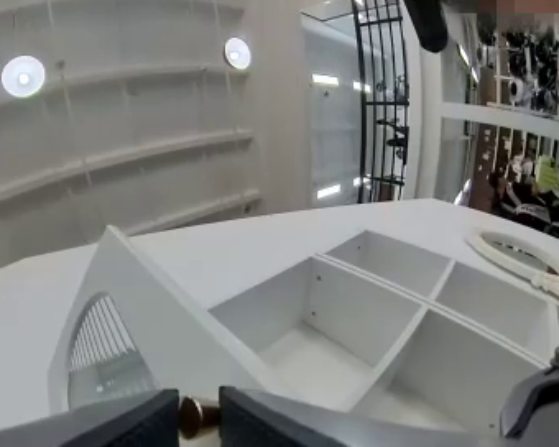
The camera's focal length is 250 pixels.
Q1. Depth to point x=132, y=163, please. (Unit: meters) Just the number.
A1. 3.64

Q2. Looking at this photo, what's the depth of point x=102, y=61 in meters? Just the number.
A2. 2.86

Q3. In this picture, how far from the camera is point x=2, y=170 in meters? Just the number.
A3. 2.07

